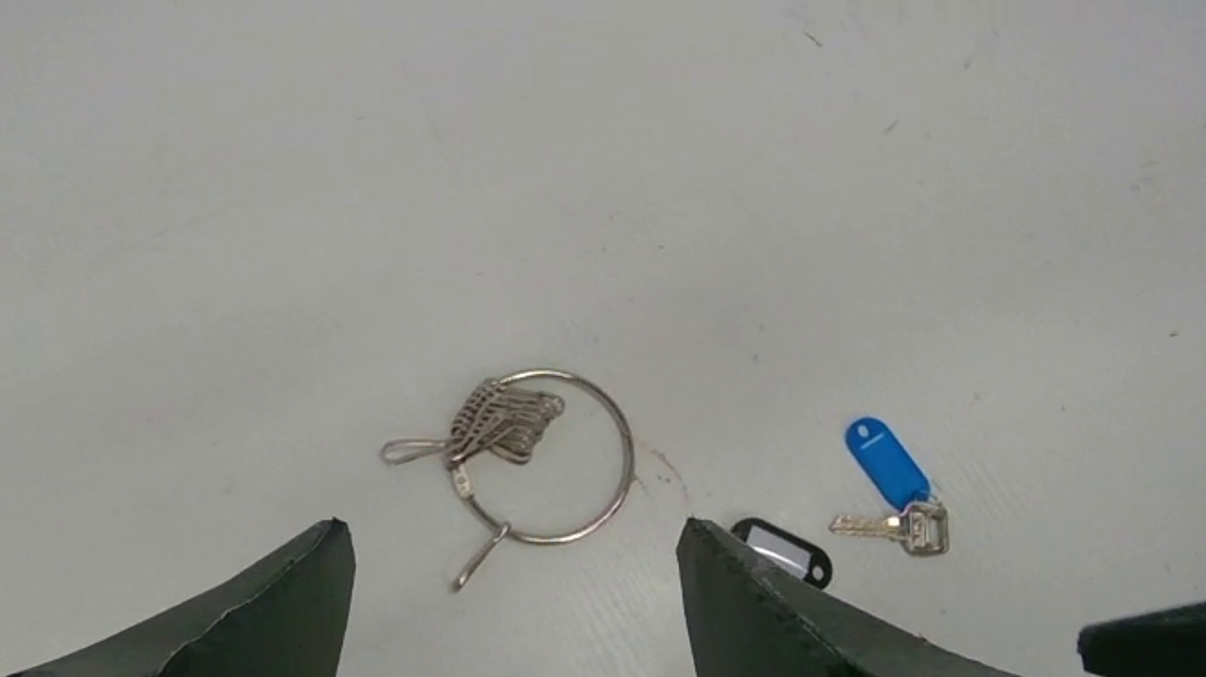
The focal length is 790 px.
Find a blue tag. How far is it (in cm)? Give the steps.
Location: (876, 450)
Edges: (855, 421), (915, 500)
Apparent size = sqrt((915 - 855)^2 + (500 - 421)^2) = 99 px
True size: about 4.5 cm
Depth = focal length * true size / apparent size = 790 * 4.5 / 99 = 35.9 cm
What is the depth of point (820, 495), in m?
0.359
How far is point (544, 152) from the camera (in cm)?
41.1
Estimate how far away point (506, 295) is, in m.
0.385
